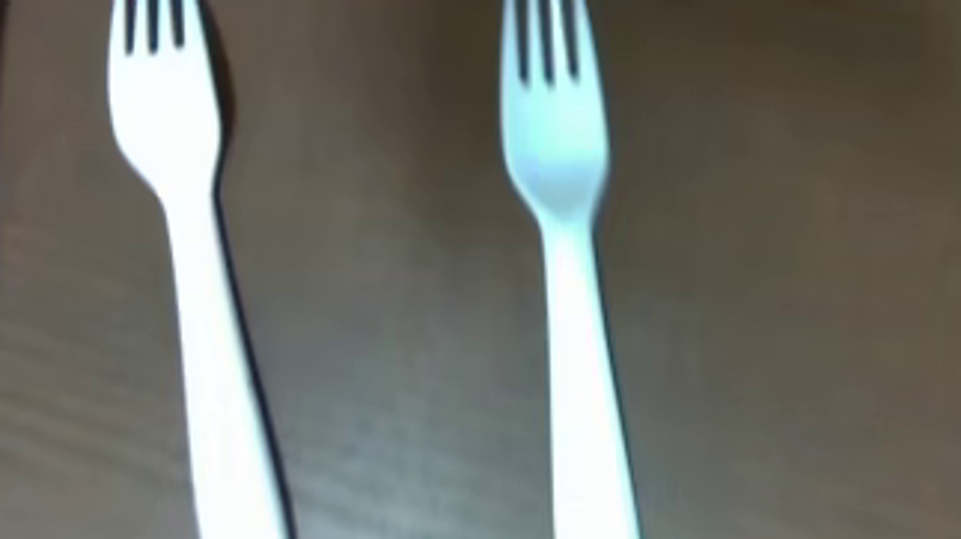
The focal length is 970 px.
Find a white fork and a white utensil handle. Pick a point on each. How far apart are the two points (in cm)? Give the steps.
White fork: pixel (165, 111), depth ≈ 23.0 cm
White utensil handle: pixel (593, 504), depth ≈ 25.1 cm
Difference across the image ≈ 14.2 cm
Depth difference = 25.1 - 23.0 = 2.1 cm
Distance = sqrt(difference across the image^2 + depth difference^2) = sqrt(14.2^2 + 2.1^2) = 14.4 cm
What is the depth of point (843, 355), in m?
0.251
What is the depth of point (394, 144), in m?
0.241
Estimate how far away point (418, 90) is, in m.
0.240
